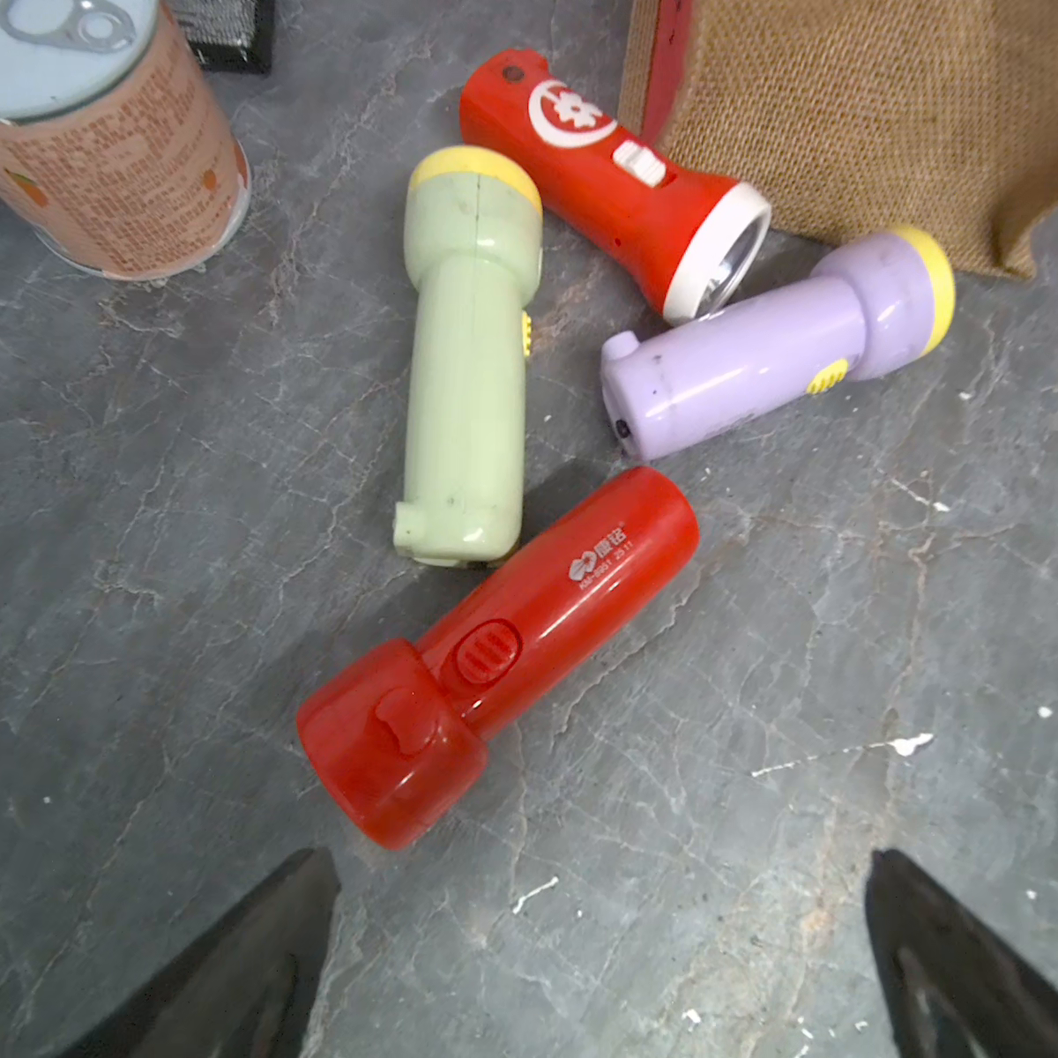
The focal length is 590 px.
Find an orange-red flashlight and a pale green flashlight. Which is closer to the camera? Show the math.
Orange-red flashlight: pixel (602, 175), depth ~ 20.3 cm
Pale green flashlight: pixel (465, 367), depth ~ 18.0 cm
Compare the depths: 18.0 < 20.3
Closer to the camera: pale green flashlight
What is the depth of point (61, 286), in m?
0.204
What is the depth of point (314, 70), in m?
0.237
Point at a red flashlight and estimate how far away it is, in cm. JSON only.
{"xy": [502, 651], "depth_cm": 15.8}
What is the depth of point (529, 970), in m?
0.176
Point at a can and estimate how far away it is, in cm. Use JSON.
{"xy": [82, 138], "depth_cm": 16.2}
